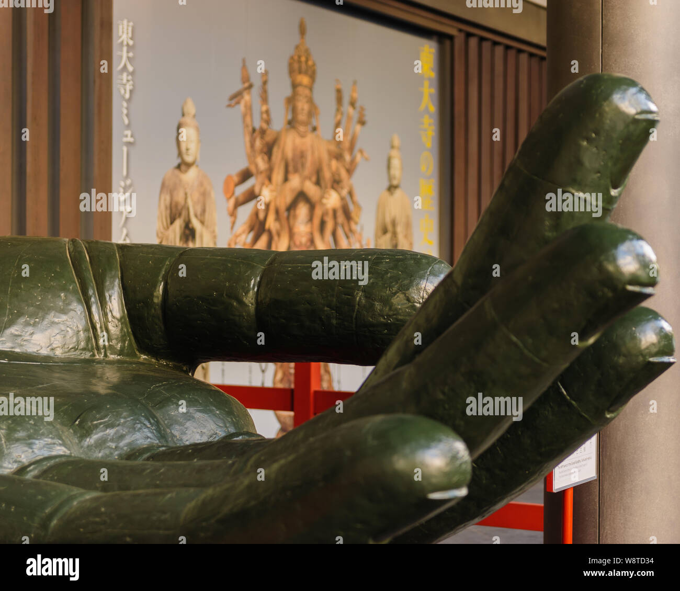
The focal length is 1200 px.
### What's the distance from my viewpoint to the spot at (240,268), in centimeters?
Approx. 289.1 centimeters

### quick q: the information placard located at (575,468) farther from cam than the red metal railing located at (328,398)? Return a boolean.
False

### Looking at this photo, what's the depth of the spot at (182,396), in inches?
Approx. 110.4 inches

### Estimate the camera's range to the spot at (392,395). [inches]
Approx. 93.7 inches

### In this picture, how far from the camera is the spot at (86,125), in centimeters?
Approx. 557.0 centimeters

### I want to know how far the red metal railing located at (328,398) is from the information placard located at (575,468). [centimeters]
Approx. 102.6 centimeters

